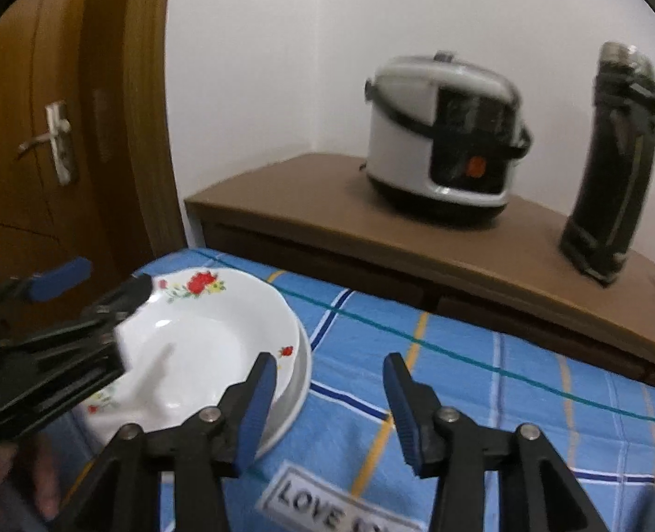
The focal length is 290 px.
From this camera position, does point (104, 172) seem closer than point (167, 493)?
No

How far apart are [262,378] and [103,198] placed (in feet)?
1.641

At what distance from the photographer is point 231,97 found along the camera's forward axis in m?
0.404

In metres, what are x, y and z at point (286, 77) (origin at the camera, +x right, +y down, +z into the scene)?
(-0.087, -0.402, 0.502)

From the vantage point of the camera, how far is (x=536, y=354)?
0.689 ft

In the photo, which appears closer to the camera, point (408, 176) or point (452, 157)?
point (452, 157)

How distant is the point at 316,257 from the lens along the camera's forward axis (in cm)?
33.7

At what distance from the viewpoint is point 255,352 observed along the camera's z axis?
0.659ft

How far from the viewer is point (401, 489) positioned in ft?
0.415

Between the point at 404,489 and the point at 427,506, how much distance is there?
19mm

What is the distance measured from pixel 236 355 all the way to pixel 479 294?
234 millimetres

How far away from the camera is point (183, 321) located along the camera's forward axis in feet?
0.765

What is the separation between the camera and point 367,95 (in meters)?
0.318

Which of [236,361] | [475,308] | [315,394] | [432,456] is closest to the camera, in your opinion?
[432,456]

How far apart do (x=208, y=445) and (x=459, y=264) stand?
0.261m

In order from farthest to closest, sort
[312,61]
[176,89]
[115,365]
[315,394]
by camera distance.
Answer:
[312,61], [176,89], [315,394], [115,365]

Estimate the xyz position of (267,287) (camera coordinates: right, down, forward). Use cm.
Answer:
(-4.9, 1.8, 22.8)

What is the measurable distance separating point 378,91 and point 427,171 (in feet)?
0.387

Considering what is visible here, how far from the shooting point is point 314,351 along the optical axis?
22.0cm

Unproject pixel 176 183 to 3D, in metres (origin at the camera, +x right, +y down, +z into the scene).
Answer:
(-0.225, -0.127, 0.372)

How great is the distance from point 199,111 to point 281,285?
12.06 inches

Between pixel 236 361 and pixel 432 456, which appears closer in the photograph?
pixel 432 456

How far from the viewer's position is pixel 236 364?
20.3 centimetres
